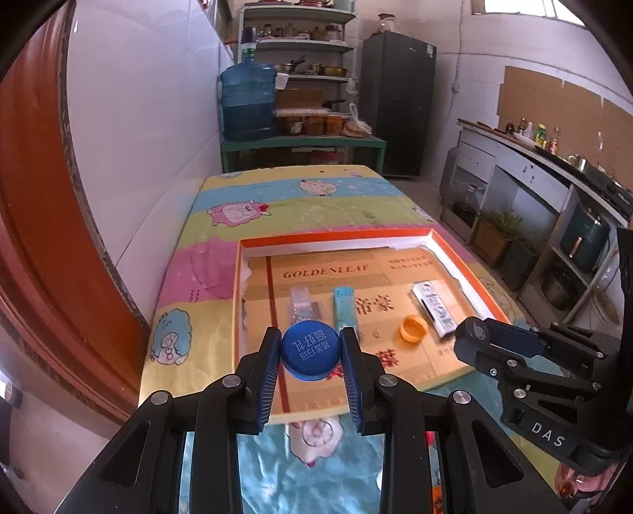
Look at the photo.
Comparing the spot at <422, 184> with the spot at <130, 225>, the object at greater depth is the spot at <422, 184>.
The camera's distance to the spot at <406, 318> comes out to 25 centimeters.
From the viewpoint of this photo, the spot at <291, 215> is 43 centimeters away.
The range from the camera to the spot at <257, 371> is 8 centimeters.
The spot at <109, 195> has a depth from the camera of 18 centimeters.
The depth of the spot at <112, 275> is 19 centimeters.
